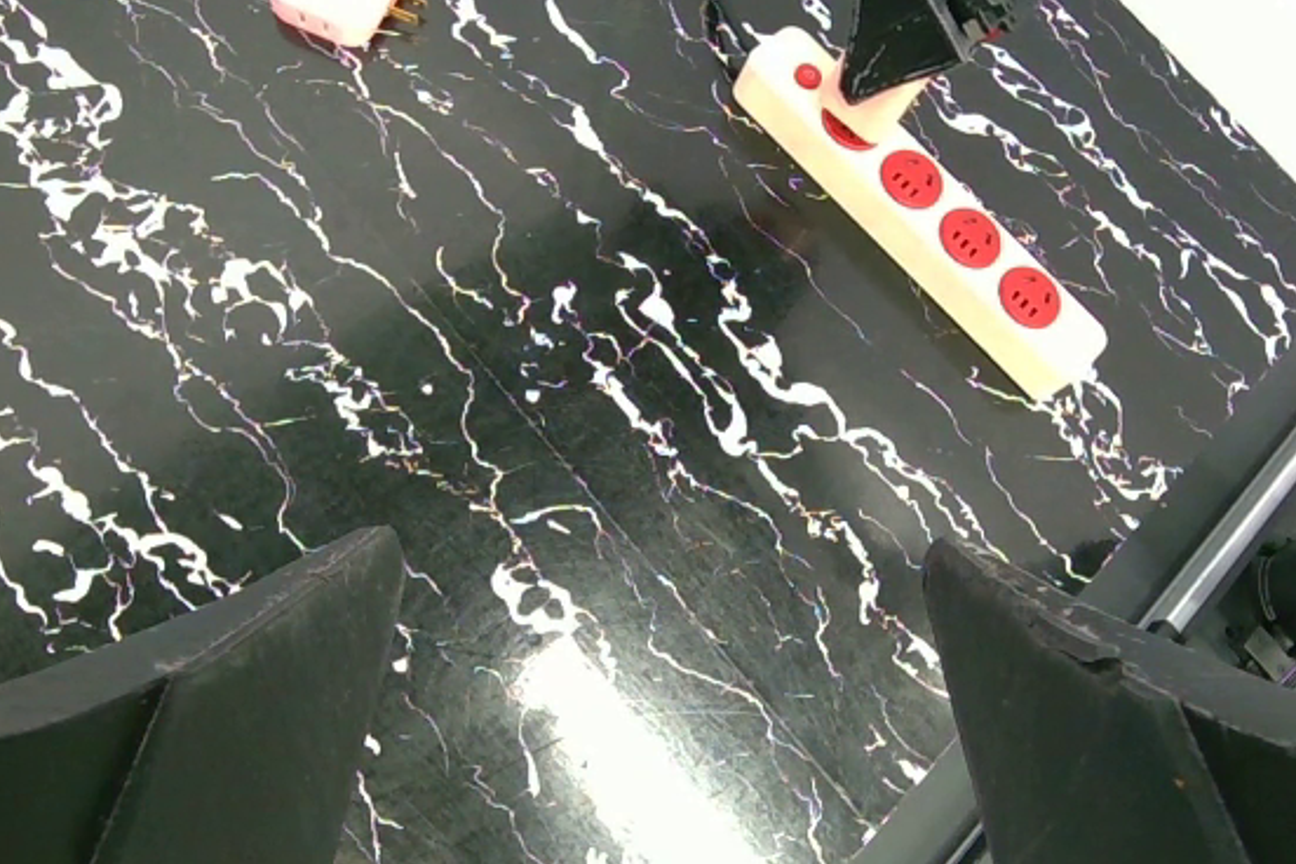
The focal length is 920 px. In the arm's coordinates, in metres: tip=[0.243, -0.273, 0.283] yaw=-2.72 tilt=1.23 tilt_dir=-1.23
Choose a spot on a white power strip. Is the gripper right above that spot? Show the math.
White power strip: at (909, 203)
Spot straight below the gripper: (519, 699)
Gap right in the picture ≈ 0.186 m
Gap up in the picture ≈ 0.258 m
Picture right, in the arm's axes = (cos(yaw), sin(yaw)) = (cos(-2.72), sin(-2.72)) = (-0.912, -0.409)
Picture up, in the arm's axes = (-sin(yaw), cos(yaw)) = (0.409, -0.912)
Move = gap right × picture right + gap up × picture up = 0.186 × (-0.912, -0.409) + 0.258 × (0.409, -0.912) = (-0.064, -0.311) m
Target = tip + move = (0.243, -0.273) + (-0.064, -0.311) = (0.179, -0.584) m
Distance to move = √((-0.064)² + (-0.311)²) = 0.318 m
Lined up (within 0.02 m)? 0.318 ≥ 0.02, so no
